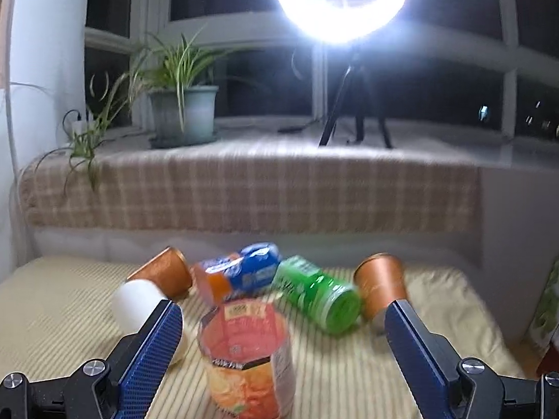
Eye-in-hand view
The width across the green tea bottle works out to 2.2 in.
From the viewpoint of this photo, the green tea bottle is 13.5 in away.
